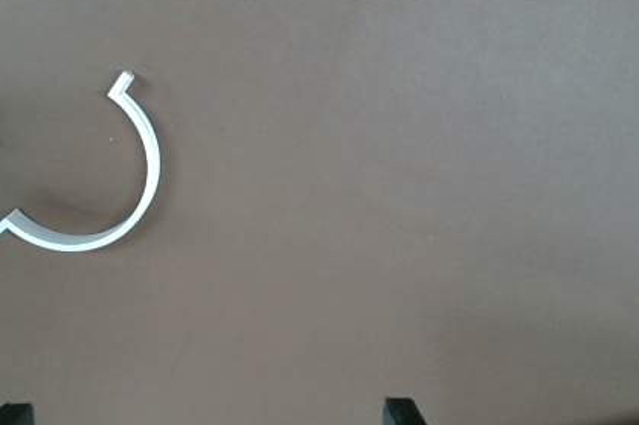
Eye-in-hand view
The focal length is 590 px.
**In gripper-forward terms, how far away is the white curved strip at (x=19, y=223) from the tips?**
About 37.2 cm.

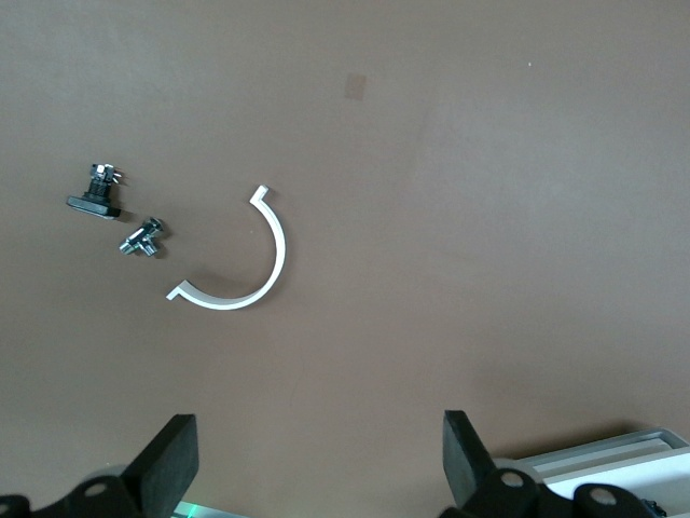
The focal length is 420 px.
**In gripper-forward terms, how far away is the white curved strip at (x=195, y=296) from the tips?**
About 38.3 cm.

